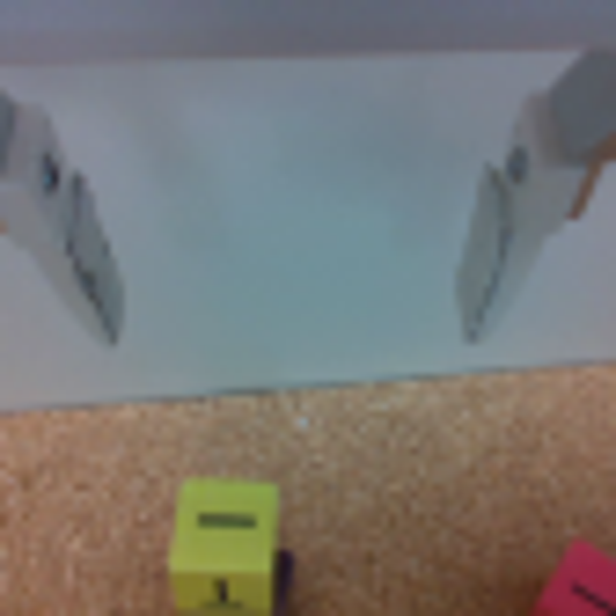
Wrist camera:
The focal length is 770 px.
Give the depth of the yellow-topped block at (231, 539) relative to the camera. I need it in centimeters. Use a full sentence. The yellow-topped block at (231, 539) sits 25.8cm from the camera.
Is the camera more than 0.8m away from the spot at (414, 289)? Nope.
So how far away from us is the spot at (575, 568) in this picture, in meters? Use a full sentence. Measured from the camera, the spot at (575, 568) is 0.295m away.
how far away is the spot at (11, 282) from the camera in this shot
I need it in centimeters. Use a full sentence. In camera coordinates, the spot at (11, 282) has a depth of 30.9cm.
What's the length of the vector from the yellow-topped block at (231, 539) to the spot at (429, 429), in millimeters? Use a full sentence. The straight-line distance between the yellow-topped block at (231, 539) and the spot at (429, 429) is 147mm.
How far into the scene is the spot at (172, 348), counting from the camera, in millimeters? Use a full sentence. Relative to the camera, the spot at (172, 348) sits at a depth of 353mm.
